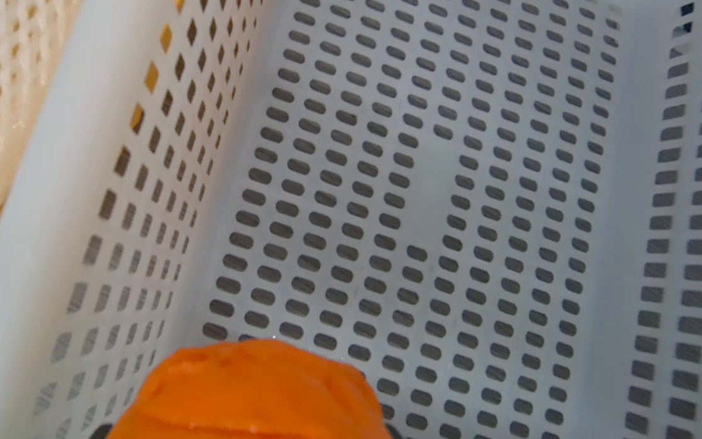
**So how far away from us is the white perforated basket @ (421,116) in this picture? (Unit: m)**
0.215 metres

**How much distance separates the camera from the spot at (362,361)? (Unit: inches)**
7.6 inches

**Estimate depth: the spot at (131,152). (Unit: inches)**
3.7 inches

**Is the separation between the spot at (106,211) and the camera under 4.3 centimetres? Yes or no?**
No

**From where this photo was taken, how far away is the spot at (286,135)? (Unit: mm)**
191 millimetres

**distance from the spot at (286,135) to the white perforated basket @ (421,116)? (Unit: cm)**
6.7 centimetres

